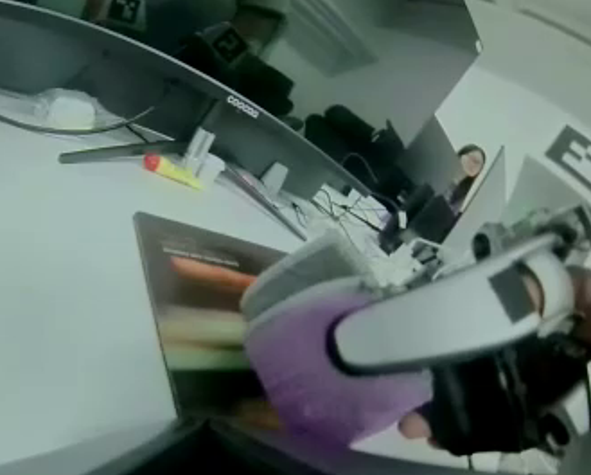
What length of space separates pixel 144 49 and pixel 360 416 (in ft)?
1.056

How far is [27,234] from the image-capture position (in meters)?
0.104

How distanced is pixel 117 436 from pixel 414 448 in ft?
0.788

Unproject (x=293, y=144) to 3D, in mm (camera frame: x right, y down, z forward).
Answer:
(1, -129, 388)

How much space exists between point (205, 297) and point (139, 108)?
0.293 m

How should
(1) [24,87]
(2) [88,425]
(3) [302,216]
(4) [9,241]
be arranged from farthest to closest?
(3) [302,216] → (1) [24,87] → (4) [9,241] → (2) [88,425]

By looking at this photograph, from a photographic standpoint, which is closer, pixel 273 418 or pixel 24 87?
pixel 273 418

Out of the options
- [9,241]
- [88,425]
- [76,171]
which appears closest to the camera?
[88,425]

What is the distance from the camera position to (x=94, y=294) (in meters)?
0.109

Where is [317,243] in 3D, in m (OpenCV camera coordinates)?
(0.010, 0.003, 0.130)

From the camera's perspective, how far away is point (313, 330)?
10.7 centimetres

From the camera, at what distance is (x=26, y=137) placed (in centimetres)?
17.3

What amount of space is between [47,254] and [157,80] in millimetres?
267

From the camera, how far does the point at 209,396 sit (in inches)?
4.29

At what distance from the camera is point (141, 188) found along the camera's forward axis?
23.2 cm

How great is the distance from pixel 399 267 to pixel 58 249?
64.6 cm

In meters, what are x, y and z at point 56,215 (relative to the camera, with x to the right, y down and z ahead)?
(-0.151, -0.022, 0.131)

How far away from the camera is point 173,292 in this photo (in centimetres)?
14.8

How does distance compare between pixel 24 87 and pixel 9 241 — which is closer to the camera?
pixel 9 241

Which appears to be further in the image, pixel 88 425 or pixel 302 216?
pixel 302 216

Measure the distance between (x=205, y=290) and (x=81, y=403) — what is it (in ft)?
0.359

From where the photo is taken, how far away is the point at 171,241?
0.189m

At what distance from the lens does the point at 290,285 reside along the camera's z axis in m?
0.121
